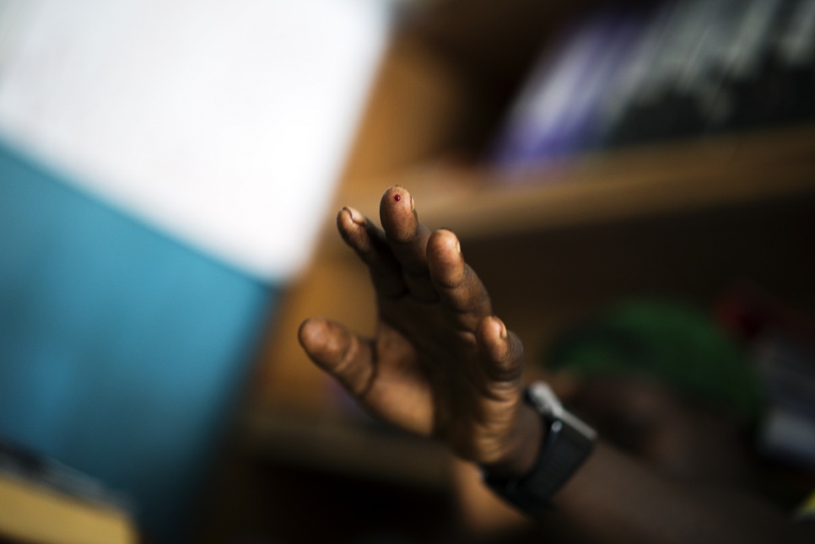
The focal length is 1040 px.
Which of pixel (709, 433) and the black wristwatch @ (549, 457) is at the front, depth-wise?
the black wristwatch @ (549, 457)
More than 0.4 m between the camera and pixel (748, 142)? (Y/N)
Y
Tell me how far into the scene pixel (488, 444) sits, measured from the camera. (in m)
0.558 m
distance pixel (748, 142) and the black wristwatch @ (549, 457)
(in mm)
354 mm
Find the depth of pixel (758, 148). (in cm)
79.2 cm
